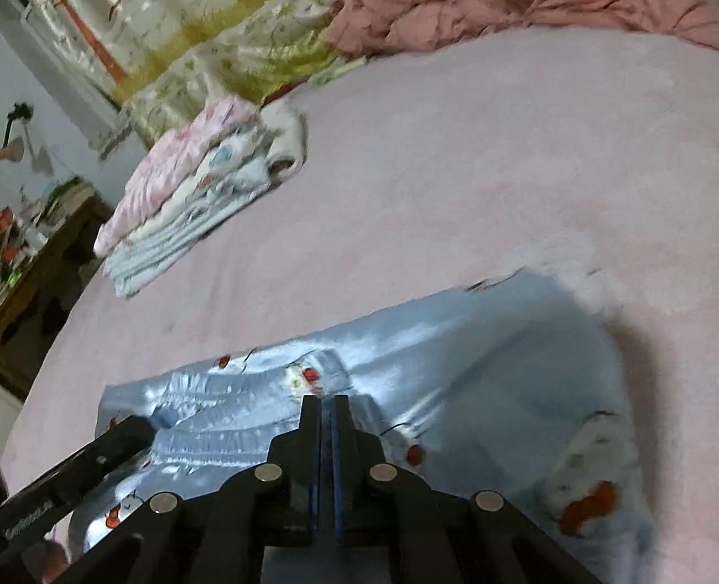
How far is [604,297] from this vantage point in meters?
0.111

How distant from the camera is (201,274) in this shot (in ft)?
1.021

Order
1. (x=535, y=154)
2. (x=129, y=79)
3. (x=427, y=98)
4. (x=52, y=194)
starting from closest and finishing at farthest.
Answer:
1. (x=535, y=154)
2. (x=427, y=98)
3. (x=129, y=79)
4. (x=52, y=194)

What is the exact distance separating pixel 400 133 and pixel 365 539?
33.1cm

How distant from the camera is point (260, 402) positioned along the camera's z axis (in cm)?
14.0

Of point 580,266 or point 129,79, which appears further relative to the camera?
point 129,79

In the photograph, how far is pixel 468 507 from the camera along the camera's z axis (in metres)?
0.068

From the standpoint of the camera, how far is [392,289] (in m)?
0.172

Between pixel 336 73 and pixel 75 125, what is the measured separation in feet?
3.920

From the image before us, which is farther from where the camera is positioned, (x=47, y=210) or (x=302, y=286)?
(x=47, y=210)

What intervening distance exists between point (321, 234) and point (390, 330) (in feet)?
0.411

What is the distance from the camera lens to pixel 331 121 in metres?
0.465

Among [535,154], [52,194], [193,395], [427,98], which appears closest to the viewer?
[193,395]

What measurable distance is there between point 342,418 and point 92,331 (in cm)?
51.3

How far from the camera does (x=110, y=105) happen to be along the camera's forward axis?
42.56 inches

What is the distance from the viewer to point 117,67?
2.455 feet

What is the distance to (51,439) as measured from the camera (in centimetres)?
25.7

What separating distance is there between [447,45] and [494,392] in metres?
0.734

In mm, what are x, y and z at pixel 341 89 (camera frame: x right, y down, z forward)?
(-27, -422, 620)

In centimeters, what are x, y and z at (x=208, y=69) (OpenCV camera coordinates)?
(-44.8, -71.3, 82.9)

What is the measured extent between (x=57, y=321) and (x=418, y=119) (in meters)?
1.665

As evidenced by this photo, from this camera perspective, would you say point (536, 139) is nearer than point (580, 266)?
No

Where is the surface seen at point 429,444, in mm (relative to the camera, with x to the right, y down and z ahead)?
(25, 52, 107)
